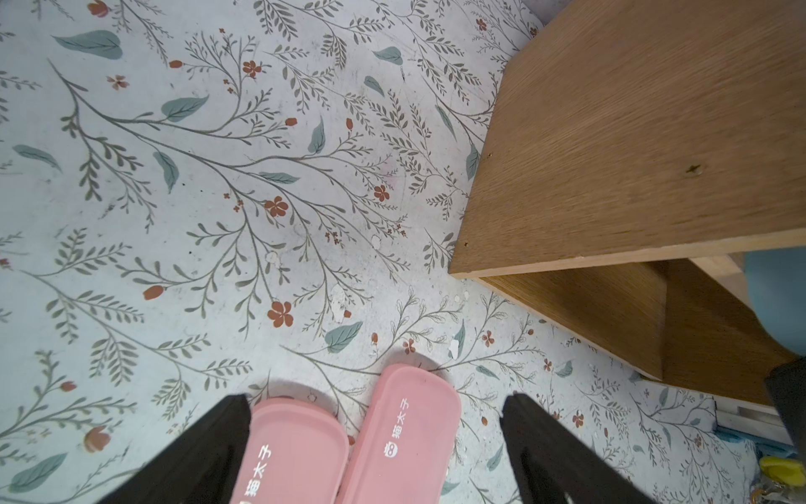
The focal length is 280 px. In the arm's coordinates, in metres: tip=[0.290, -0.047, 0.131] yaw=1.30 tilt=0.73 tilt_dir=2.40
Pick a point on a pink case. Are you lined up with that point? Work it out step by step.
Pink case: pixel (399, 463)
Going straight down, the gripper lands at: (320, 349)
Offset right in the image ~ 0.056 m
Offset up in the image ~ -0.074 m
Image right, in the arm's axes = (cos(yaw), sin(yaw)) = (cos(1.30), sin(1.30)) = (0.267, 0.964)
Image up, in the arm's axes = (-sin(yaw), cos(yaw)) = (-0.964, 0.267)
Move = offset right * image right + offset up * image up = 0.056 * (0.267, 0.964) + (-0.074) * (-0.964, 0.267) = (0.086, 0.034) m
Goal = tip + move = (0.290, -0.047) + (0.086, 0.034) = (0.376, -0.013) m
Distance to move = sqrt(0.086**2 + 0.034**2) = 0.092 m
Lined up (within 0.02 m)? 0.092 >= 0.02, so no
